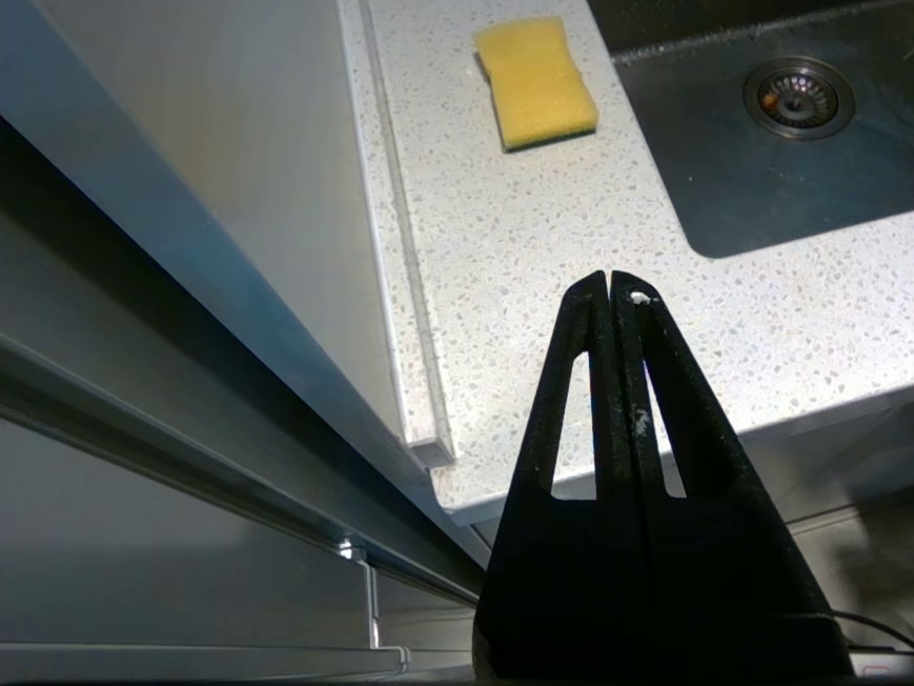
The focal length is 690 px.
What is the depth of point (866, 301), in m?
0.381
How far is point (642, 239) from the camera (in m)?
0.391
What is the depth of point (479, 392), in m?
0.347
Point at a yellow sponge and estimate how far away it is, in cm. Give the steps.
Location: (542, 100)
Endpoints: (492, 92), (577, 68)
Size in the image = sqrt((577 - 492)^2 + (92 - 68)^2) = 88 px
Actual size: about 5.5 cm
Distance = focal length * actual size / size in the image = 690 * 5.5 / 88 = 43.1 cm
